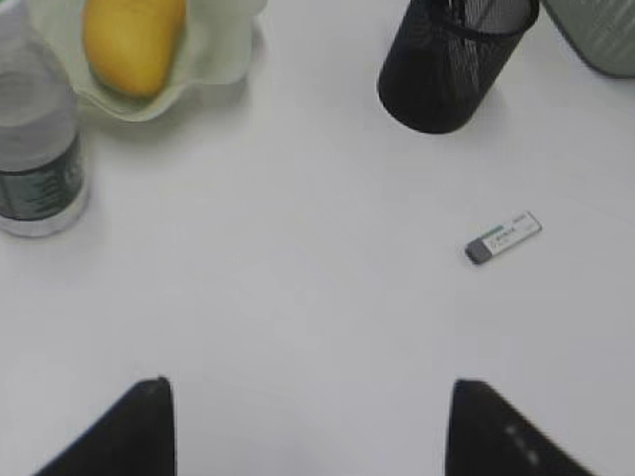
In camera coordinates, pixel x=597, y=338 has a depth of 46.0 cm.
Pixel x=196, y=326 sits 40.6 cm from the camera.
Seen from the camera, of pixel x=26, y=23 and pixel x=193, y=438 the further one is pixel x=193, y=438.
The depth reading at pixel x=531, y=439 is 9.7 cm.
